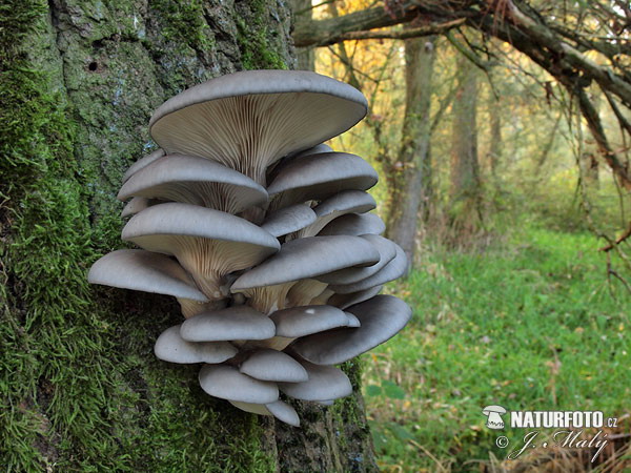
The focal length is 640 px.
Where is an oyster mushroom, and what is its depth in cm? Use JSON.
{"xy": [257, 117], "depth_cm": 37.3}
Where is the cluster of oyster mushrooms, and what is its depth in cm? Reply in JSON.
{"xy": [259, 238], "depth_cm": 34.6}
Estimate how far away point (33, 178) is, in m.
0.361
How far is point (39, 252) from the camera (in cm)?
36.1
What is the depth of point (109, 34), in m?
0.383
